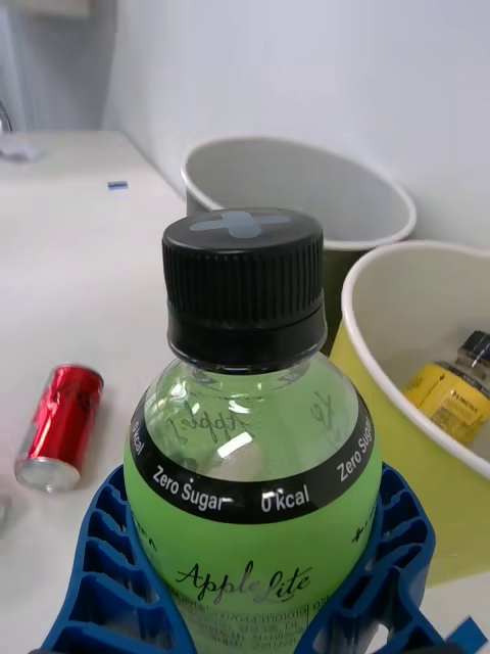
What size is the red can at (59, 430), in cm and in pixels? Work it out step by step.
True size: about 10.9 cm
Endpoints: (41, 488), (81, 367)
Size in pixels = sqrt((81 - 41)^2 + (488 - 367)^2) = 127 px
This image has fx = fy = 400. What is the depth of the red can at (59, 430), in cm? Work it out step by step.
Distance = focal length * true size / size in pixels = 400 * 10.9 / 127 = 34.3 cm
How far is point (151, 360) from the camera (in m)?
0.463
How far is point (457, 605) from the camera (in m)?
0.334
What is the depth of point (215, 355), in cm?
8.5
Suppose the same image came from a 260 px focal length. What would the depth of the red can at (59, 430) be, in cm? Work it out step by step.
Distance = focal length * true size / size in pixels = 260 * 10.9 / 127 = 22.3 cm
